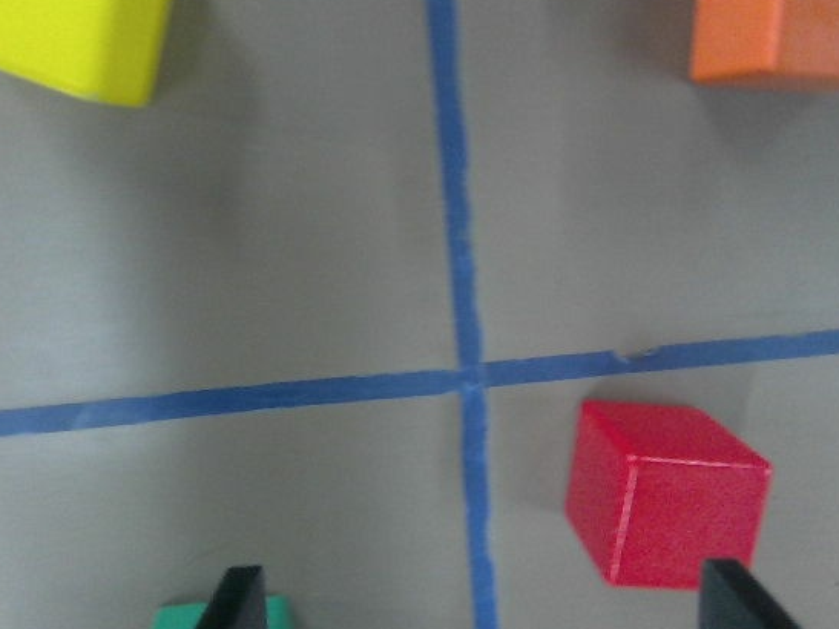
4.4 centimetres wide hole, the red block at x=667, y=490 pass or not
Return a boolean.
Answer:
False
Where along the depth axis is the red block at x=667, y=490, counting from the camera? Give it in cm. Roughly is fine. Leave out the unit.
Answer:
25
